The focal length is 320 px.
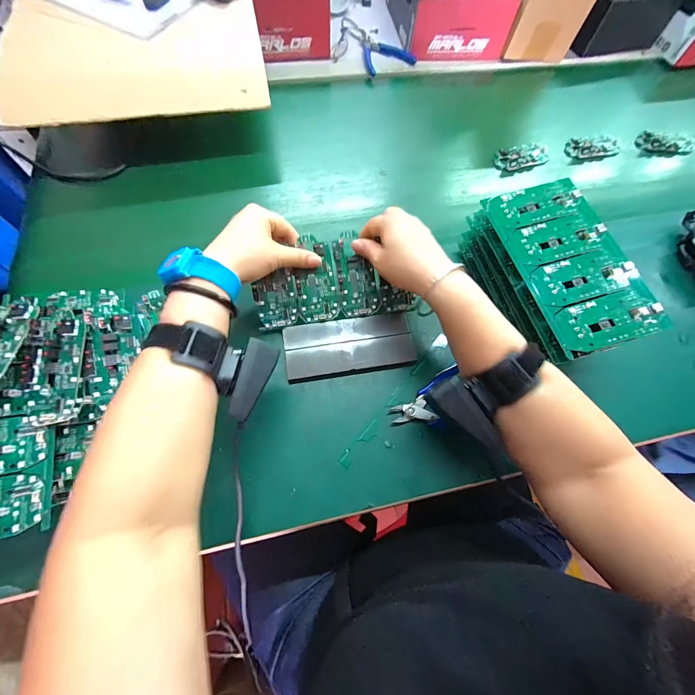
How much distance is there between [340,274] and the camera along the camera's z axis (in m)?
0.378

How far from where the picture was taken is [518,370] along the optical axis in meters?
0.271

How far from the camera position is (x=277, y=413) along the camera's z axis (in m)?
0.351

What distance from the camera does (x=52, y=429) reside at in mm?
282

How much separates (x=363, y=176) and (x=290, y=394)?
35.5 cm

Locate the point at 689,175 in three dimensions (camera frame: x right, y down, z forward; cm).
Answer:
(77.4, -38.8, 72.8)

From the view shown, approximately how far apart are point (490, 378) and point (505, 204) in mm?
199

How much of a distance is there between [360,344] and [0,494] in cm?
33.8

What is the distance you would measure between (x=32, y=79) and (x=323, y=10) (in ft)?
1.432

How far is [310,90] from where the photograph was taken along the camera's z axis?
607 millimetres

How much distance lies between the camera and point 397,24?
0.644 m

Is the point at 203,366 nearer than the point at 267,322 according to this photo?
Yes

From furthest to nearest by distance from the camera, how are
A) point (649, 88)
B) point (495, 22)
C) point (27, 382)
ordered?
point (649, 88), point (495, 22), point (27, 382)

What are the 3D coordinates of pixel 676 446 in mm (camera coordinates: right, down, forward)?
(674, 203, 661)

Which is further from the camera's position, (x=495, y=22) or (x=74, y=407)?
(x=495, y=22)

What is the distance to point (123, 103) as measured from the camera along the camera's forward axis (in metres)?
0.419

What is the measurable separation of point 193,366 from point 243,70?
439mm

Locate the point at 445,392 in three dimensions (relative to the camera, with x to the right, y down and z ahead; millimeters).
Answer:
(86, 39, 284)

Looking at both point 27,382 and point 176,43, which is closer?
point 27,382

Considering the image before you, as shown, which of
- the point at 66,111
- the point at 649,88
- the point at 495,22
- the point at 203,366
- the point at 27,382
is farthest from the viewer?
the point at 649,88

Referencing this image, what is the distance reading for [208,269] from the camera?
0.881 ft

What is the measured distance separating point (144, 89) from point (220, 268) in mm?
348

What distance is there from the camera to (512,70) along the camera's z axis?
2.073 ft
